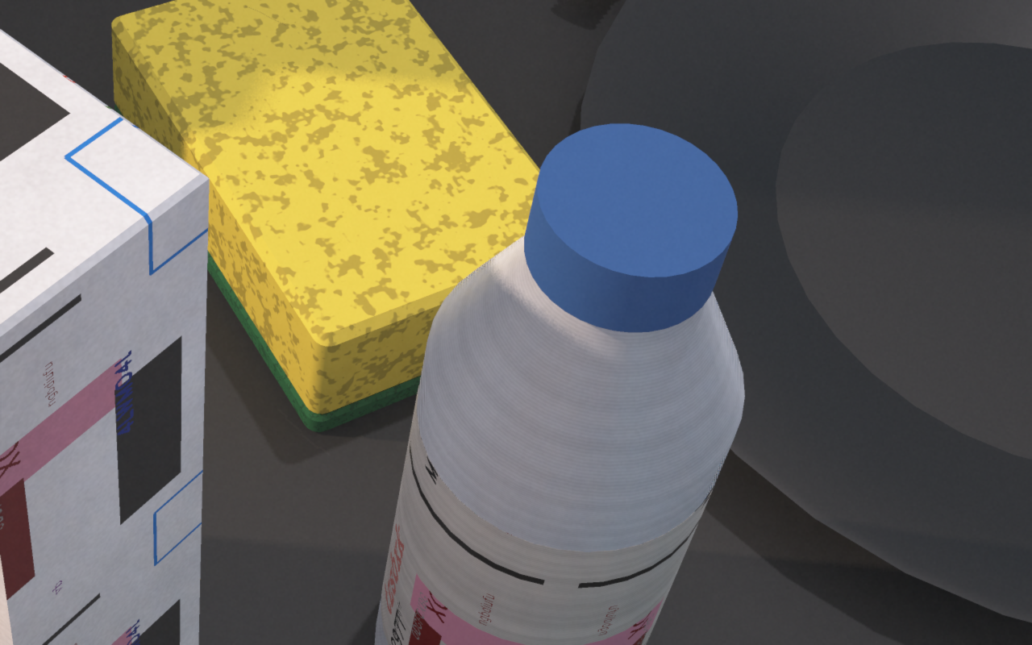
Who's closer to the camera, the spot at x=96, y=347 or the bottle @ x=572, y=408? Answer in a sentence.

The spot at x=96, y=347 is closer.

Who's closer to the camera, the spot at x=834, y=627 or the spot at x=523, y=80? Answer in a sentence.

The spot at x=834, y=627 is closer.

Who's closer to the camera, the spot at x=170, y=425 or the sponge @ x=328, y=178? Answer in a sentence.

The spot at x=170, y=425 is closer.

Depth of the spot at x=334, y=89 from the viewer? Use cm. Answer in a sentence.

I'd estimate 41.9 centimeters.

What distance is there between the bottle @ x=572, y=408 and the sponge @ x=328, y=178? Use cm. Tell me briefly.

About 14.1 centimeters apart.

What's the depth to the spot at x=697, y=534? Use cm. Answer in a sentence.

It's roughly 40.0 centimeters from the lens.

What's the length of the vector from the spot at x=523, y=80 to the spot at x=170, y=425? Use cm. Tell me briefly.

Around 24.9 centimeters.

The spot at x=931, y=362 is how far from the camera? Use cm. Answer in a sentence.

The spot at x=931, y=362 sits about 43.5 centimeters away.

